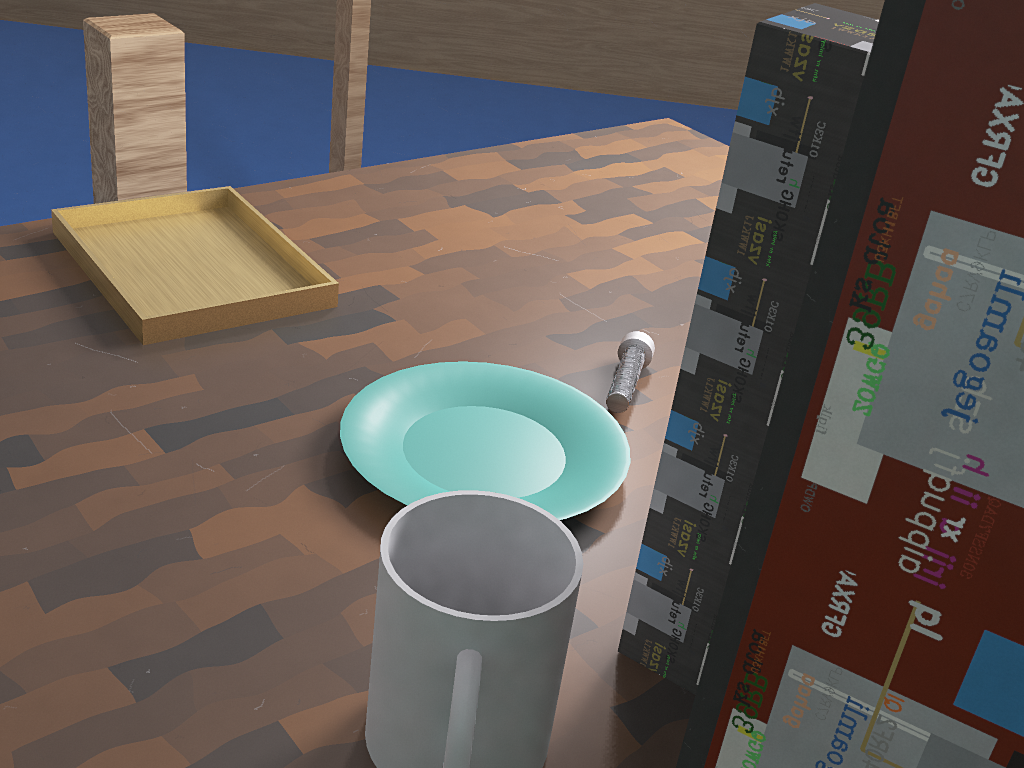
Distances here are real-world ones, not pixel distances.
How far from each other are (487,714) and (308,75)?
380.6 centimetres

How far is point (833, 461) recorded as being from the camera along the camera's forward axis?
0.329 m

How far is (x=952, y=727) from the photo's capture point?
1.124 ft

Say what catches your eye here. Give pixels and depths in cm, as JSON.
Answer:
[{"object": "bolt", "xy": [629, 369], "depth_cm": 82.6}]

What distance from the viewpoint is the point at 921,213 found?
0.290 meters

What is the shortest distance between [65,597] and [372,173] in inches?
23.90

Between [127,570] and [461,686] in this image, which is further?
[127,570]

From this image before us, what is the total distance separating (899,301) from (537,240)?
748mm

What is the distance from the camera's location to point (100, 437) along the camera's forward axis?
72.1 centimetres

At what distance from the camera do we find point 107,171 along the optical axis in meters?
1.865

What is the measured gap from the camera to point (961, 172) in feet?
0.925

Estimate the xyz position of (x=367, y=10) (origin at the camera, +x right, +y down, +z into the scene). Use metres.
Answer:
(-0.277, -0.716, 2.343)

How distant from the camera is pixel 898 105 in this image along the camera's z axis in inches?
11.16

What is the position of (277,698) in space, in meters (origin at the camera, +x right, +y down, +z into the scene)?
(-0.108, 0.145, 0.563)

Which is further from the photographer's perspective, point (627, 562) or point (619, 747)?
point (627, 562)

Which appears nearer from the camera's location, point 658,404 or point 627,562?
point 627,562

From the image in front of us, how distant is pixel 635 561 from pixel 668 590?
100 millimetres

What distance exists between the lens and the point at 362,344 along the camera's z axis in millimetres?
852
